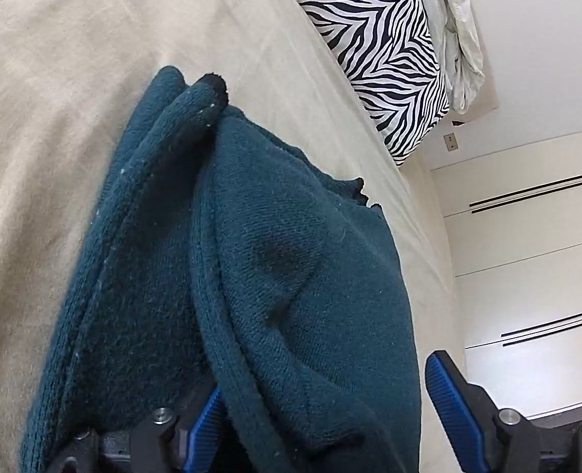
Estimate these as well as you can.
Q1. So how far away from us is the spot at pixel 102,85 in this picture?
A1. About 10.9 centimeters.

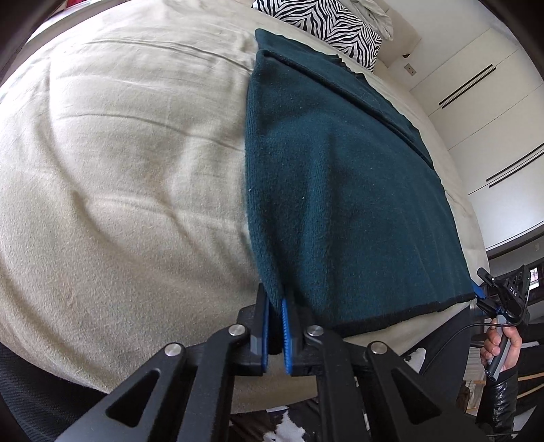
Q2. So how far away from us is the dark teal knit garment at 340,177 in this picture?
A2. About 17.1 centimeters.

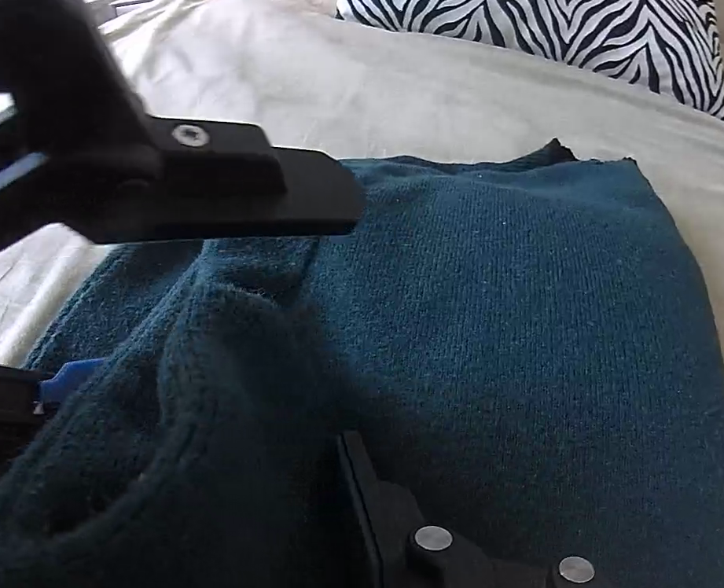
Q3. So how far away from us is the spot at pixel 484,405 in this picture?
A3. About 13.3 centimeters.

